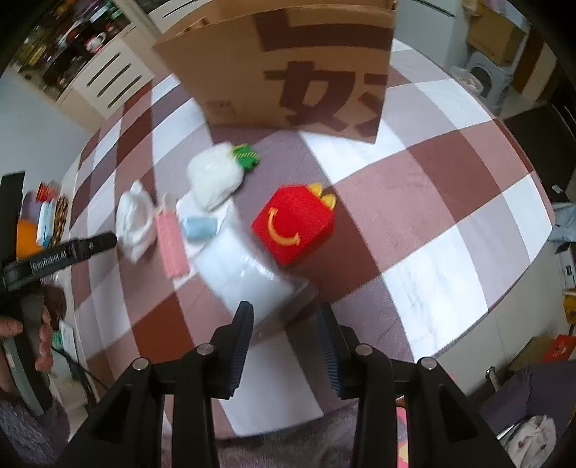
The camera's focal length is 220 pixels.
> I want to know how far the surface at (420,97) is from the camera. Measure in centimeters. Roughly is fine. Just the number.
21
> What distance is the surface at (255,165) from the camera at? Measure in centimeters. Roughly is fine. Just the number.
24
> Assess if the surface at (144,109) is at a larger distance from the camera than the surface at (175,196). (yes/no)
yes
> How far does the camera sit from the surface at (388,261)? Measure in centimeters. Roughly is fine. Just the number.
19
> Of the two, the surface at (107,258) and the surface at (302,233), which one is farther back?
surface at (107,258)
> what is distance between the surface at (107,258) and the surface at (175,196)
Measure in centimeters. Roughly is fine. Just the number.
17
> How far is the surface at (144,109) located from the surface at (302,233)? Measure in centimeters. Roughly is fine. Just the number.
48
